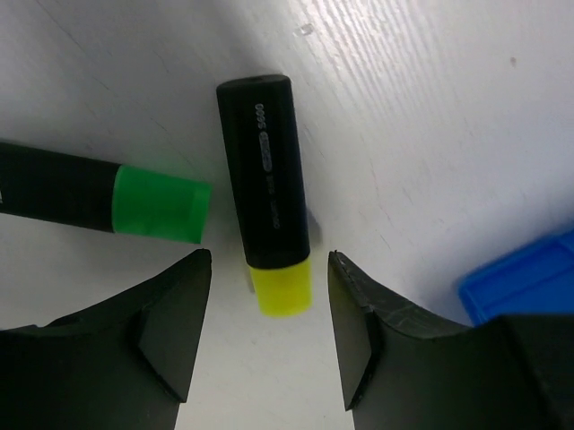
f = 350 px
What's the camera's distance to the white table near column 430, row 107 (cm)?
12.8 centimetres
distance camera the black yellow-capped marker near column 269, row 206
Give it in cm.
12.9 centimetres
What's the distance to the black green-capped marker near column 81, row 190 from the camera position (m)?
0.116 metres
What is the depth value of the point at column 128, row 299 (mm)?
91 millimetres
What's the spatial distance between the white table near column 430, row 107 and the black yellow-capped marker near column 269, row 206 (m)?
0.069 metres
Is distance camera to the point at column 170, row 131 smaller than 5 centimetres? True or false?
false
